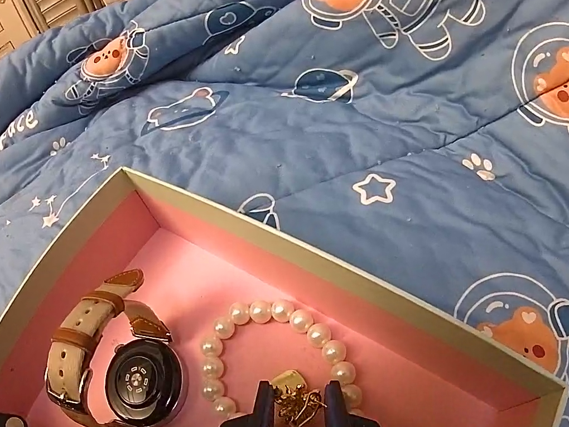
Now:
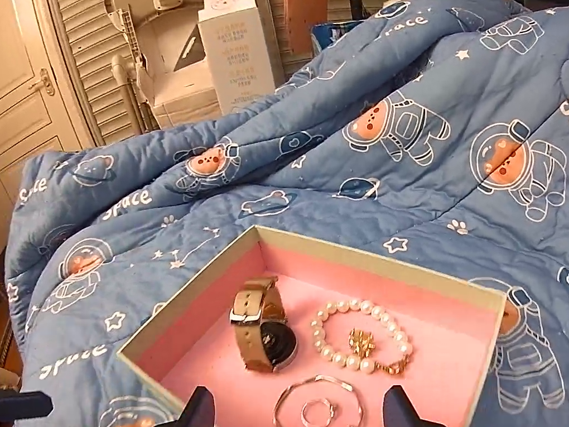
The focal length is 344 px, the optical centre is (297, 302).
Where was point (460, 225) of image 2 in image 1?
[483, 165]
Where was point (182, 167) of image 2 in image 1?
[77, 70]
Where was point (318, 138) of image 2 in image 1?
[267, 11]
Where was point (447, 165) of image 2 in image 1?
[473, 64]
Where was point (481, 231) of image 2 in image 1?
[515, 180]
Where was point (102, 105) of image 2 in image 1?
[50, 3]
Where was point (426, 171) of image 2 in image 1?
[437, 68]
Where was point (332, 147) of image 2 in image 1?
[285, 21]
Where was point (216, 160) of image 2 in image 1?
[116, 54]
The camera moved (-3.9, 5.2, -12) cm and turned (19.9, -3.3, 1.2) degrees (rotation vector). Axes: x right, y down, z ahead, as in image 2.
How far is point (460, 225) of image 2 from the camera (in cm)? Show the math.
In image 1: (483, 165)
Lens distortion: too large to triangulate
Depth by eye ≈ 30.1 cm
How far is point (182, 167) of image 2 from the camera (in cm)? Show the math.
In image 1: (77, 70)
Lens distortion: too large to triangulate
Depth by eye ≈ 38.9 cm
